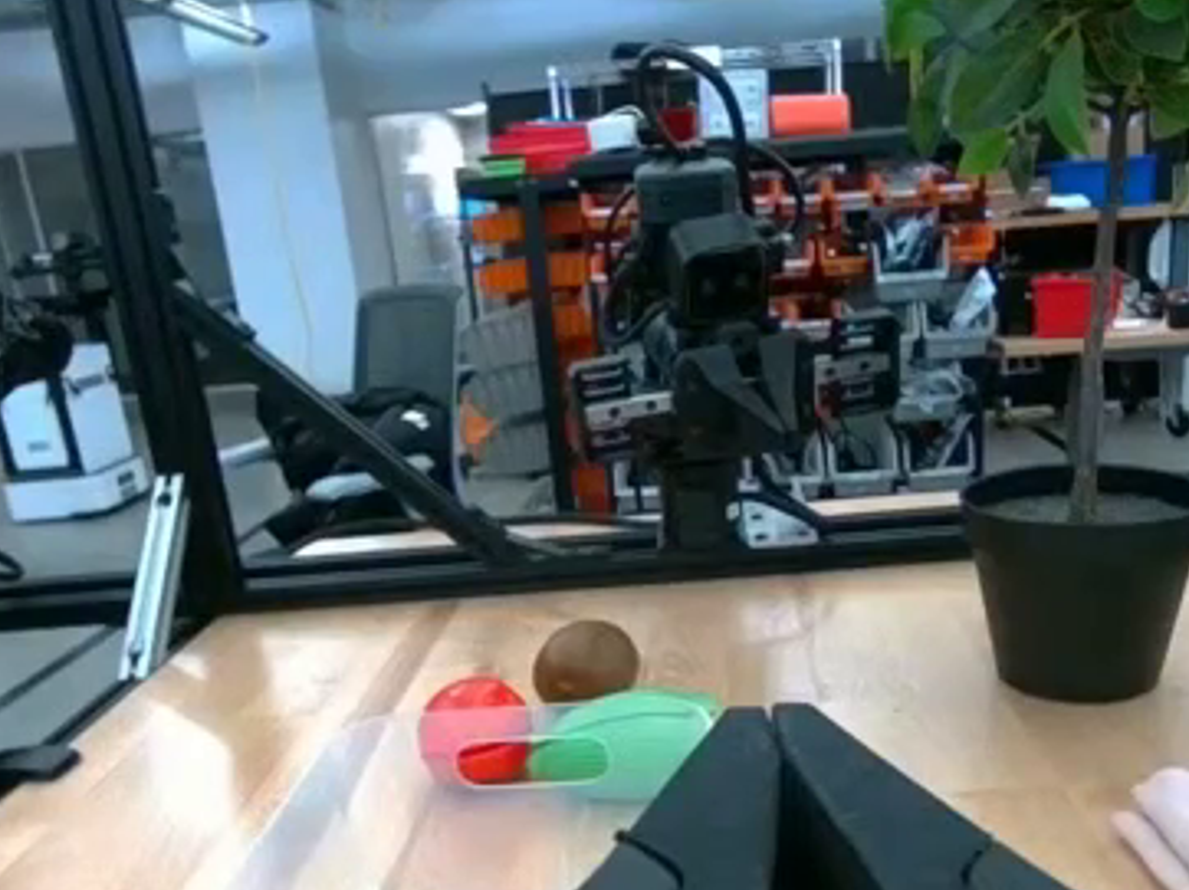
Suppose someone pokes the potted plant at (1039,50) so it slides right in the picture; does it go toward the centre or away from the centre of the frame?
a. toward the centre b. away from the centre
b.
If the image were flipped vertically, which would be further left, the round red toy food at (471,737) or the potted plant at (1039,50)?
a. the potted plant b. the round red toy food
b.
In top-left-origin pixel coordinates, would checking whether the y of the round red toy food at (471,737) exceeds the y of the potted plant at (1039,50) return true?
a. yes b. no
a.
